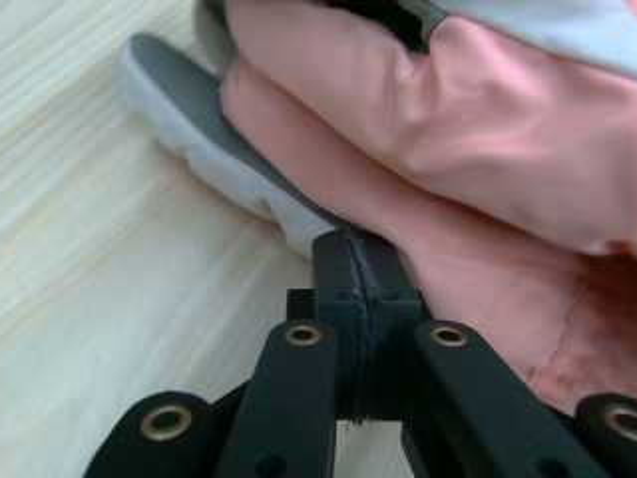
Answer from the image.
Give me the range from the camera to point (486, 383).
6.1 cm
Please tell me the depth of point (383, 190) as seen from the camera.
9.8 cm
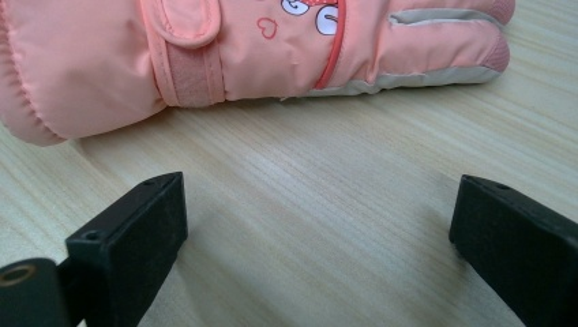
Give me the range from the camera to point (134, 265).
6.3 cm
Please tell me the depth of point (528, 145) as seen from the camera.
11.7 cm
